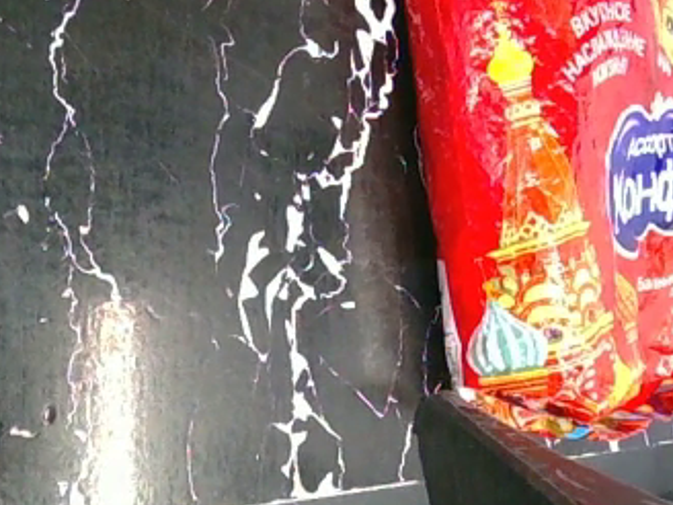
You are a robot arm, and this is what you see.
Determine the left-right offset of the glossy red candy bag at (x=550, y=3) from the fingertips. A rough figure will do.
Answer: right 4 inches
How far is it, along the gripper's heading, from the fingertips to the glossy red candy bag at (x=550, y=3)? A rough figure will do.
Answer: 7 inches
